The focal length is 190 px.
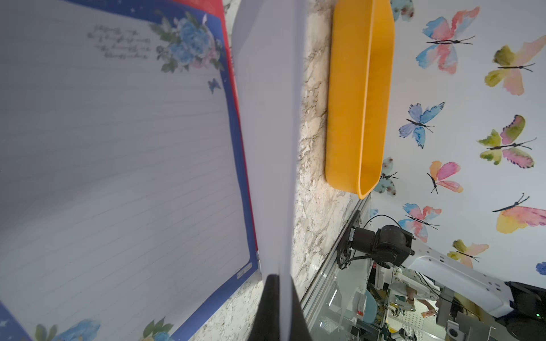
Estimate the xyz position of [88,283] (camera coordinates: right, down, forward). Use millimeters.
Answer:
(-106, 58, 108)

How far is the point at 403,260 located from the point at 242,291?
0.42 m

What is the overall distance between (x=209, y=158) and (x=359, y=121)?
0.801 ft

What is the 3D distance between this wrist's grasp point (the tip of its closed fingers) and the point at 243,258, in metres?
0.13

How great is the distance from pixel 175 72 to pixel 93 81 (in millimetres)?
46

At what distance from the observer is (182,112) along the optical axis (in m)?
0.14

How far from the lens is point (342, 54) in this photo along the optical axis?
1.018 ft

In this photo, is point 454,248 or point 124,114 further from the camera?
point 454,248

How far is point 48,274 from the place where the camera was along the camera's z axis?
0.10 metres

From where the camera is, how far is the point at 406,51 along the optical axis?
0.60 m

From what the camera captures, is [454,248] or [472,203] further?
[454,248]

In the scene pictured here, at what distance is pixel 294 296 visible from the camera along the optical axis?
0.07 meters

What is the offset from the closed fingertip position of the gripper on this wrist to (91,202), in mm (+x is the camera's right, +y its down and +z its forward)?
(-101, -36, 10)

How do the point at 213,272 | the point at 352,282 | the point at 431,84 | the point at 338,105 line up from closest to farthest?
the point at 213,272 → the point at 338,105 → the point at 431,84 → the point at 352,282

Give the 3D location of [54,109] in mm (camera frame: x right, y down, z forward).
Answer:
(-105, -29, 91)

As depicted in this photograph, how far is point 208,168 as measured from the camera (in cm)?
16.2

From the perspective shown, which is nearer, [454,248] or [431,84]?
[431,84]

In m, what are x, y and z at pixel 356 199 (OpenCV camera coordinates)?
(0.263, 0.077, 0.624)

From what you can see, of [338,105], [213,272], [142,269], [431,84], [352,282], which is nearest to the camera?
[142,269]

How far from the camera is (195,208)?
15.7 centimetres

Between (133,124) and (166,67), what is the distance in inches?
1.66

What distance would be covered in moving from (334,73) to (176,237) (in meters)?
0.32

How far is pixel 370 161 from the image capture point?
0.51 m

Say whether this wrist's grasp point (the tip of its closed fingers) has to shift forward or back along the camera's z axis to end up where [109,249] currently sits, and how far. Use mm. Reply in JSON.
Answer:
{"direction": "forward", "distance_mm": 18}

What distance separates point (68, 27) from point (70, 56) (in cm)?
1.3

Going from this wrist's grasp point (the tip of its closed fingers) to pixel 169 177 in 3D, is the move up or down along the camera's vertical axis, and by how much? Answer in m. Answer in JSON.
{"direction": "up", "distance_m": 0.048}

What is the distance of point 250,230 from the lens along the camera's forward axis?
217mm
